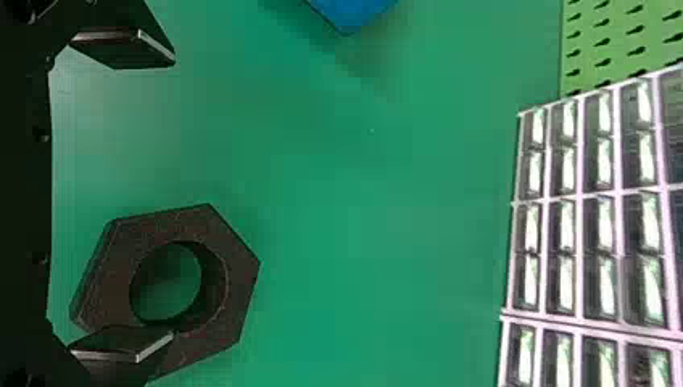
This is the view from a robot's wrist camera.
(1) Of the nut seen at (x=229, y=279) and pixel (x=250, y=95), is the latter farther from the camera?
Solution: Yes.
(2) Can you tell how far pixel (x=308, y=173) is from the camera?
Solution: Its depth is about 30.8 centimetres.
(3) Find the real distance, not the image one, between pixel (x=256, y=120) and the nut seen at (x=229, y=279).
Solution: roughly 13.4 centimetres
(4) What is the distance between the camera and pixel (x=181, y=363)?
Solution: That's 18.6 centimetres.
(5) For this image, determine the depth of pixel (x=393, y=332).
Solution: 35.4 centimetres, roughly.
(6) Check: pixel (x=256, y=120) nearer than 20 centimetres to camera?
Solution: No.
